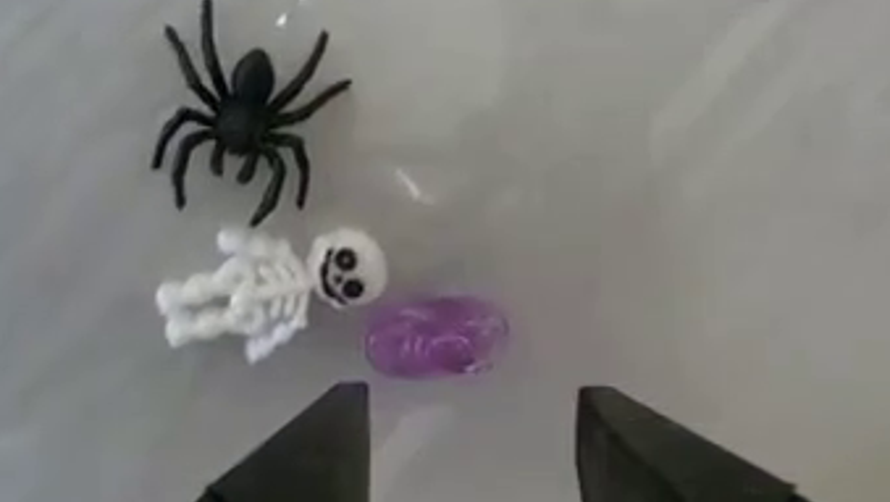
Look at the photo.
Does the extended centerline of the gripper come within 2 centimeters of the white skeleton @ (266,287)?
No.
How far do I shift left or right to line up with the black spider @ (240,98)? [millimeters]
left: 34
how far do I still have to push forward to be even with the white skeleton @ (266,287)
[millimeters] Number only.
23
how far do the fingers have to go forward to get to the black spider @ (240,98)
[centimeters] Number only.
3.4
